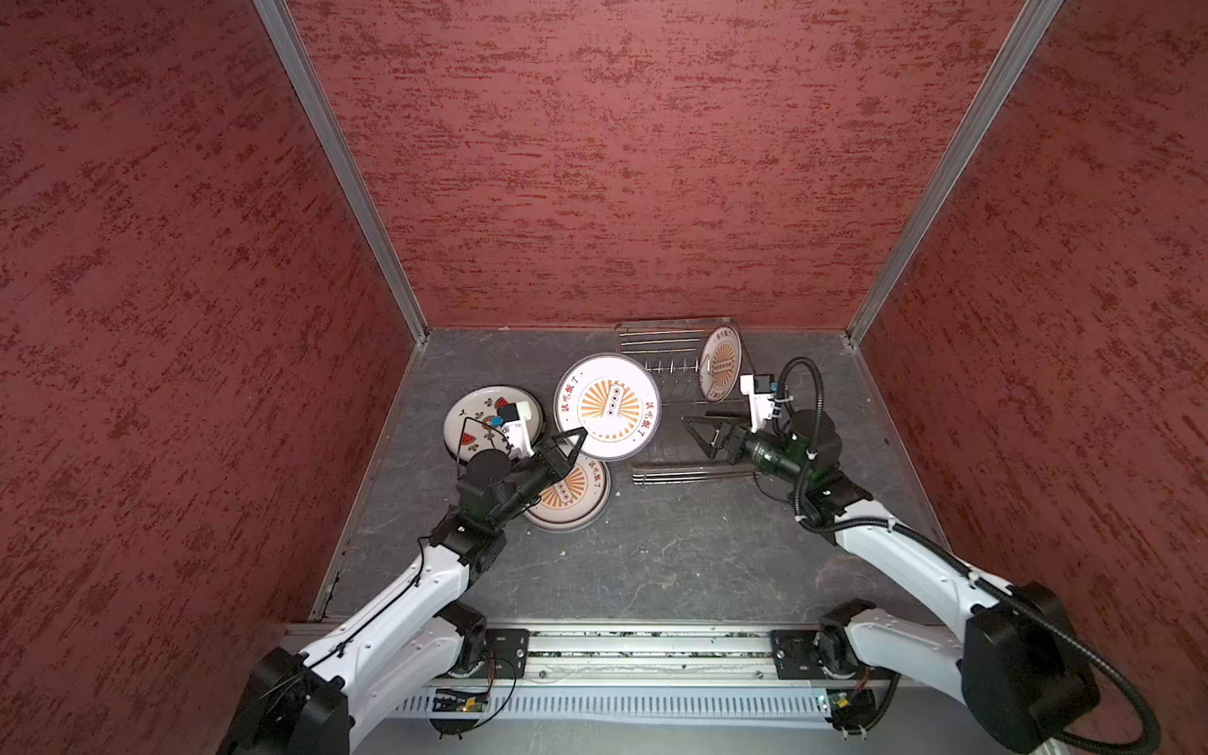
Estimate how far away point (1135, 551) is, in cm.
59.5
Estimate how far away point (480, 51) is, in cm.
77.2
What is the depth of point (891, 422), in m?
1.129
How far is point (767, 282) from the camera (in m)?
1.162
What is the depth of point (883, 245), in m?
1.076
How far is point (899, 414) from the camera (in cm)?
110.3
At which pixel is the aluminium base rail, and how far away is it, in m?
(556, 656), 0.763 m
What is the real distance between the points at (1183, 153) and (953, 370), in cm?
45.2
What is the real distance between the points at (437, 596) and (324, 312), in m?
0.619
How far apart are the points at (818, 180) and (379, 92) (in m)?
0.869
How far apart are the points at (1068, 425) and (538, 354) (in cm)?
103.3
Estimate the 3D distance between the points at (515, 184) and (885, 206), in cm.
80.8
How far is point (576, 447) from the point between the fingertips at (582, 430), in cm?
3.9
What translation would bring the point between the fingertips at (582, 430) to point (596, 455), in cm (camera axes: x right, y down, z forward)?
2.4, 3.8, -1.8
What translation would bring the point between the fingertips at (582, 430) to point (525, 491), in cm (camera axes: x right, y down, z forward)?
-7.6, 7.7, -10.1
